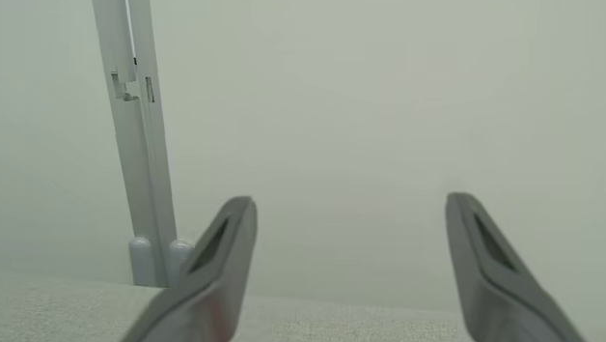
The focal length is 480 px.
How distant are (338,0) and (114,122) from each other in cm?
37.1

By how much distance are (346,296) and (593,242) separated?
14.74 inches

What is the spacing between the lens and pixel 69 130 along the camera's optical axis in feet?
2.411

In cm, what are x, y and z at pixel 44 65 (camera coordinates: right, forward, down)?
(-36.8, 69.9, -15.1)

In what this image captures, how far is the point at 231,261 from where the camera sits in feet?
0.314

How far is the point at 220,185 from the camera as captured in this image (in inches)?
28.53

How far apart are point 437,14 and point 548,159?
24.6 centimetres

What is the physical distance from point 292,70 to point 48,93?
1.207ft

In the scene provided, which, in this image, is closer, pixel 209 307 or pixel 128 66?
pixel 209 307

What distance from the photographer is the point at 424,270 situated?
2.355ft

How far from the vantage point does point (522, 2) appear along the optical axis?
21.78 inches

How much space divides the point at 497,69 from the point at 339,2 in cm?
21.7

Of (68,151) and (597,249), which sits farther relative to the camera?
(68,151)

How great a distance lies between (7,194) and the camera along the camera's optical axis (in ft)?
2.620

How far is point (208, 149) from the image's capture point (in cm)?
70.5

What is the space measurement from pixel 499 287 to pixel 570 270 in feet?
2.326

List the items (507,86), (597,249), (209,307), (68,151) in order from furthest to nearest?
(68,151), (597,249), (507,86), (209,307)

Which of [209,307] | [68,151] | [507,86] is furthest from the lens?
[68,151]

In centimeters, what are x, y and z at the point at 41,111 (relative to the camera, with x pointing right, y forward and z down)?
(-38.9, 73.0, -8.8)

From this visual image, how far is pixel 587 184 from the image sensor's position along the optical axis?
622 millimetres

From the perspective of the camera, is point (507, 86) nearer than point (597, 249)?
Yes

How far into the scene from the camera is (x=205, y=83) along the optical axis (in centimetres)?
66.6

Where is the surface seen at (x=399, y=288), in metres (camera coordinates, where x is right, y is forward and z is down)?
(0.151, 0.738, 0.184)
